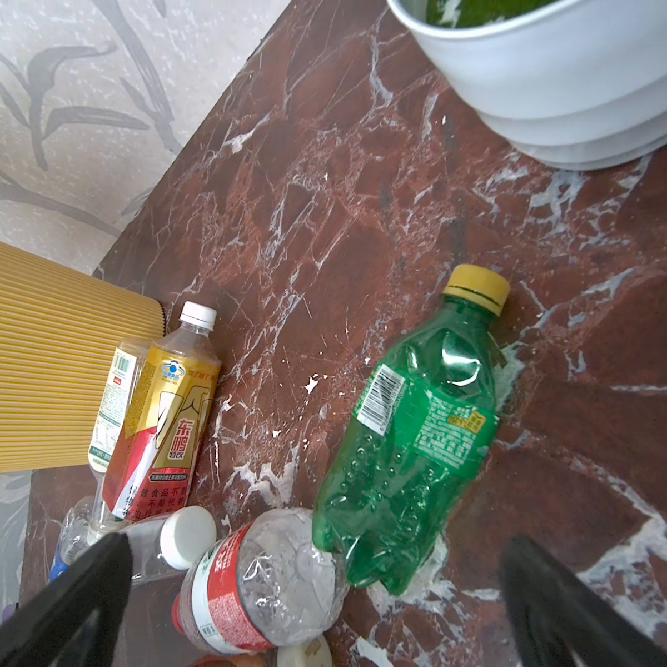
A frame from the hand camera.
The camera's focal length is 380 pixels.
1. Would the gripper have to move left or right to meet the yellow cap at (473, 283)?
Confirmed: right.
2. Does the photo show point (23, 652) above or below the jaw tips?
Point (23, 652) appears below the jaw tips in the photo.
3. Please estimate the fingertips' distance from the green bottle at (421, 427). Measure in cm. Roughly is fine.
Close to 11 cm.
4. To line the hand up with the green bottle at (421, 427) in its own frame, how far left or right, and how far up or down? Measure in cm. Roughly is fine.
Move the gripper 6 cm to the right and 4 cm down.
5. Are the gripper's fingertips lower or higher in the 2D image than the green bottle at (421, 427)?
In the 2D image, the gripper's fingertips appear lower than the green bottle at (421, 427).
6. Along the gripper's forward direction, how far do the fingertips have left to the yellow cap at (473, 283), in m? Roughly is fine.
0.12 m in the pointing direction.
